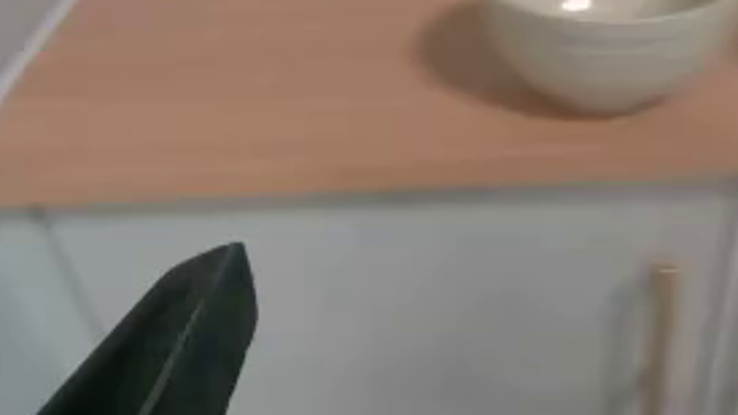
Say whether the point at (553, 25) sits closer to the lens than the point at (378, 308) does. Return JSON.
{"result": true}
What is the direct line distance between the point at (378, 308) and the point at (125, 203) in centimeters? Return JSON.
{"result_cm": 14.2}
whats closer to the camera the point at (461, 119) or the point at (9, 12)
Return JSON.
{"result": "point at (461, 119)"}
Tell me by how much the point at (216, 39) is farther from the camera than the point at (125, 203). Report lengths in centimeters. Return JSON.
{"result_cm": 7.8}
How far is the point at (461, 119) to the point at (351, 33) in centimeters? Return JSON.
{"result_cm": 10.9}
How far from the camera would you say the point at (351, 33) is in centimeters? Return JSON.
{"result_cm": 53.9}
